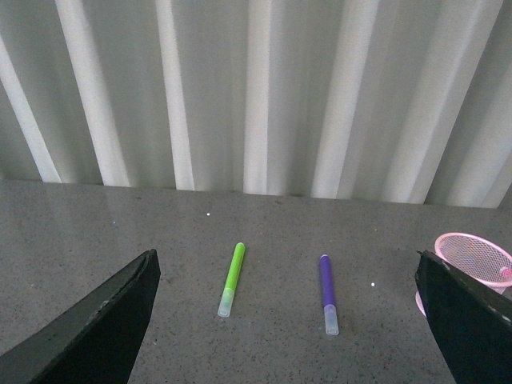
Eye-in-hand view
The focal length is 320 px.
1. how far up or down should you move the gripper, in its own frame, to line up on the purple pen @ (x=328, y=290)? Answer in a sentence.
Offset is 0.265 m down.
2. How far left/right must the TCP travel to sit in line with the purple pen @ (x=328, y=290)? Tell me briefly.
Looks like 0.093 m right.
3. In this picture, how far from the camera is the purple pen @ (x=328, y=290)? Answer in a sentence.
It's about 0.443 m away.
